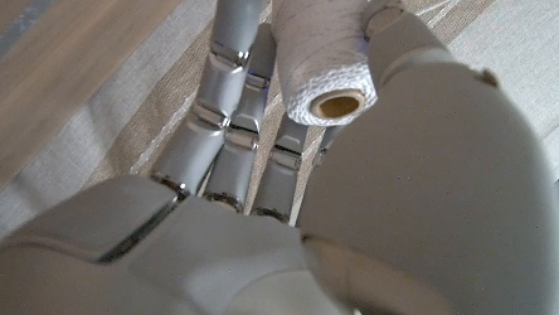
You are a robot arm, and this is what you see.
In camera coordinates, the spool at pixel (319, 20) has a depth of 0.11 m.
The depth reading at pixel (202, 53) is 0.44 m.
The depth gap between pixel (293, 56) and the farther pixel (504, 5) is 0.39 m.
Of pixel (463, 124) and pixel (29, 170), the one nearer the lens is pixel (463, 124).
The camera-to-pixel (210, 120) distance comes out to 0.11 m.
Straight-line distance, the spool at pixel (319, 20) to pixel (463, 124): 0.07 m.
